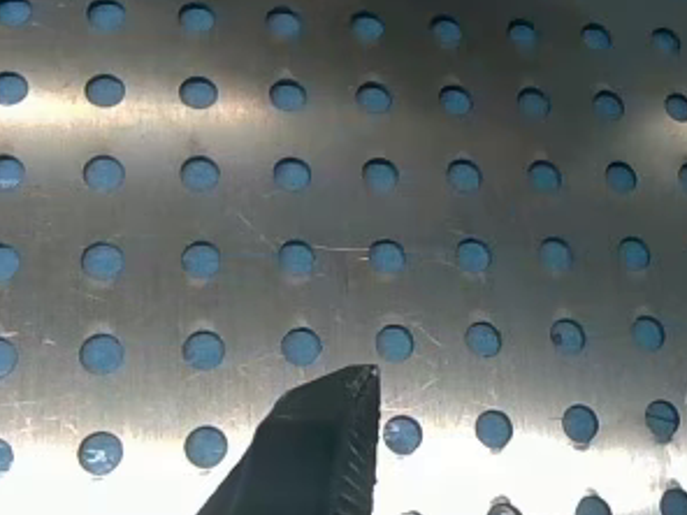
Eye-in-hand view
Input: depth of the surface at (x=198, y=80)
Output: roughly 7.3 in
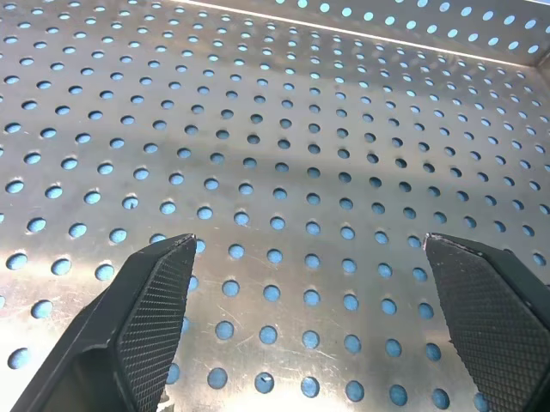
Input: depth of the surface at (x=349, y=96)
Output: roughly 8.8 in
